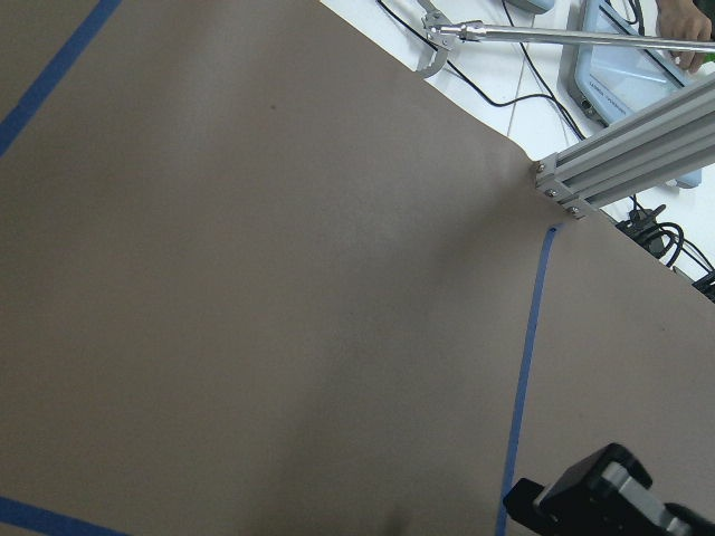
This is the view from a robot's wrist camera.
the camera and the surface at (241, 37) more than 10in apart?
Yep
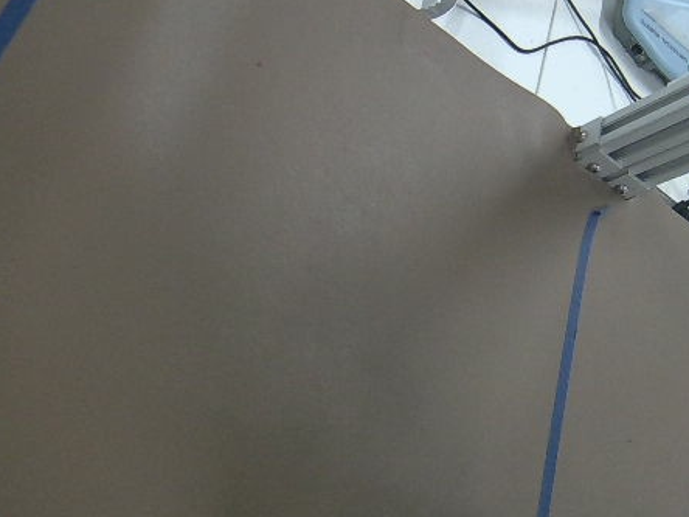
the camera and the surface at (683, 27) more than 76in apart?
Nope
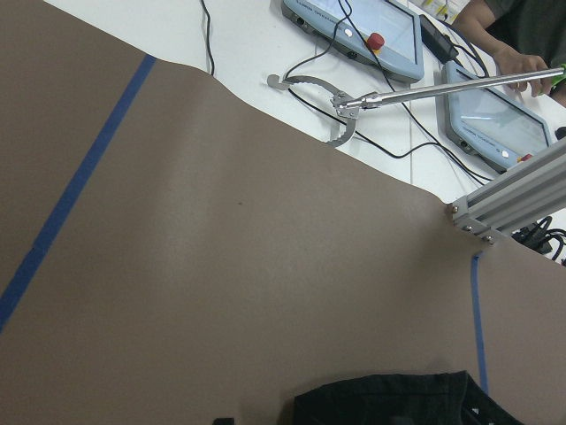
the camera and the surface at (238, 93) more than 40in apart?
Nope
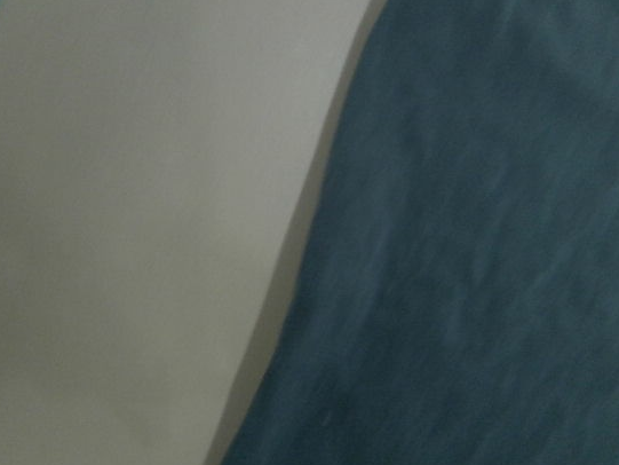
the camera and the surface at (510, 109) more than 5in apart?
Yep
